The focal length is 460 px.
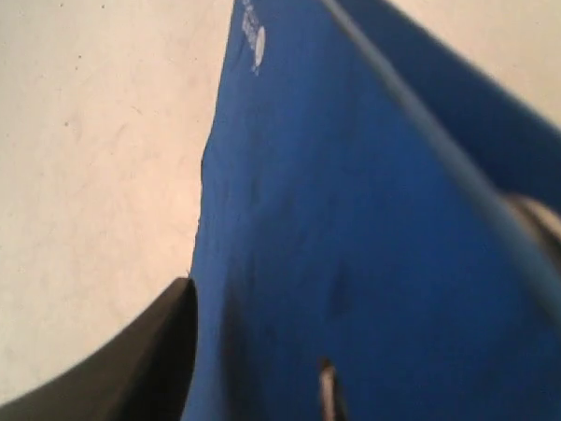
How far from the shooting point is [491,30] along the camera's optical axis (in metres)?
0.29

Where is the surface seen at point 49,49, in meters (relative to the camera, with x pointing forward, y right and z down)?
(0.401, -0.203, -0.142)

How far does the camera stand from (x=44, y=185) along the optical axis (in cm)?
35.5

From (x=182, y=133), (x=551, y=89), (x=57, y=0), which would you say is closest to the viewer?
(x=551, y=89)

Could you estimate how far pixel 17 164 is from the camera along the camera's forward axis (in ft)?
1.21

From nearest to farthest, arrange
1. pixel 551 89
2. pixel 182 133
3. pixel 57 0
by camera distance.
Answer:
pixel 551 89 → pixel 182 133 → pixel 57 0

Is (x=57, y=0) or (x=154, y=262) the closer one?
(x=154, y=262)

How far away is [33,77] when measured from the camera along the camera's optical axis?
395mm

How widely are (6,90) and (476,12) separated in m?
0.38

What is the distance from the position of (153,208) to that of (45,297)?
0.10m

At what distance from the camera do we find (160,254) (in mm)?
309

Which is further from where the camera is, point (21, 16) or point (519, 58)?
point (21, 16)

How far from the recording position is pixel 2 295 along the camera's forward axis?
33.4cm

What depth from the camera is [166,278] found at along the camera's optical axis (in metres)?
0.30

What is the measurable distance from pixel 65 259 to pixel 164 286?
83 mm

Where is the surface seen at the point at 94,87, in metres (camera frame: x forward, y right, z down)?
(0.372, -0.151, -0.100)

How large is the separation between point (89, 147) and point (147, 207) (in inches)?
3.08

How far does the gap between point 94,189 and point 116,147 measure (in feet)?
0.12

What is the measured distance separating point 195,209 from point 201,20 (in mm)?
160

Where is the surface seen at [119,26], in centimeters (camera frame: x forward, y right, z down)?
(38.6, -13.7, -15.6)

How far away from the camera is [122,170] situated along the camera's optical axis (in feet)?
1.11

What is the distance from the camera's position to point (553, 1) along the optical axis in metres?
0.28

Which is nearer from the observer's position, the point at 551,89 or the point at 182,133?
the point at 551,89
